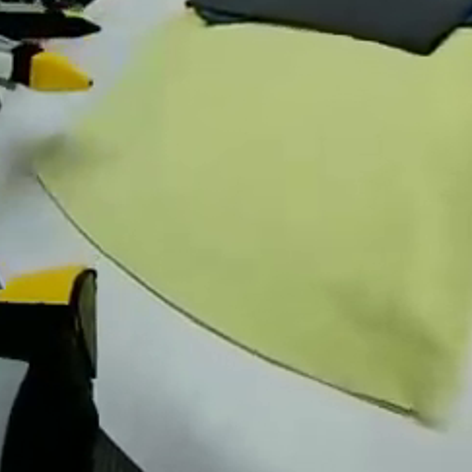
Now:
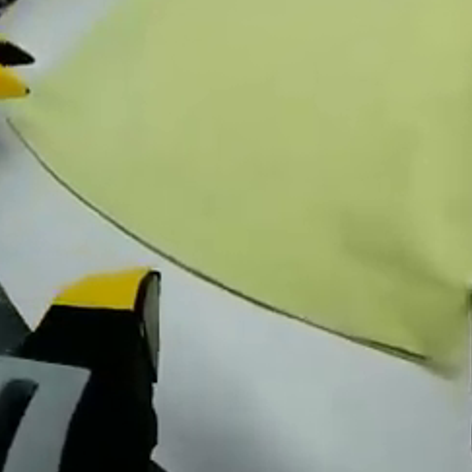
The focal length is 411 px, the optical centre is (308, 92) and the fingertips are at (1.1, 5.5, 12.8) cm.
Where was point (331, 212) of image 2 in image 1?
[334, 278]
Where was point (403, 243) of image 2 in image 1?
[400, 308]
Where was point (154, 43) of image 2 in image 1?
[175, 106]
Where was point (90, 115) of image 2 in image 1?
[113, 172]
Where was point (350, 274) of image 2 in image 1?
[349, 335]
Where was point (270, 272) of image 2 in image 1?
[275, 330]
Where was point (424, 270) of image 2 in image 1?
[419, 332]
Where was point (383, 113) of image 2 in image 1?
[388, 186]
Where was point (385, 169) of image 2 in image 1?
[387, 239]
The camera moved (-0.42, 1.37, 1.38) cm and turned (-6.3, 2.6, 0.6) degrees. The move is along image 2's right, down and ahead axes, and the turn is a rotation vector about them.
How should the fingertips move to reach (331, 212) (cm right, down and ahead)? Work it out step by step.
Same point in image 1: (334, 278)
Lens distortion: too large to triangulate
Estimated depth ≈ 15.5 cm
Right of the camera ≈ 0.9 cm
Down from the camera ≈ 4.7 cm
Offset = (right, down, depth) - fingertips = (0.9, 4.7, 15.5) - (1.1, 5.5, 12.8) = (-0.2, -0.8, 2.7) cm
Would closing now pinch that exact spot? no
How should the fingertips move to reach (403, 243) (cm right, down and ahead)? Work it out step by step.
Same point in image 1: (400, 308)
Lens distortion: too large to triangulate
Estimated depth ≈ 13.7 cm
Right of the camera ≈ 3.4 cm
Down from the camera ≈ 5.4 cm
Offset = (right, down, depth) - fingertips = (3.4, 5.4, 13.7) - (1.1, 5.5, 12.8) = (2.3, -0.1, 0.9) cm
Would closing now pinch that exact spot? maybe
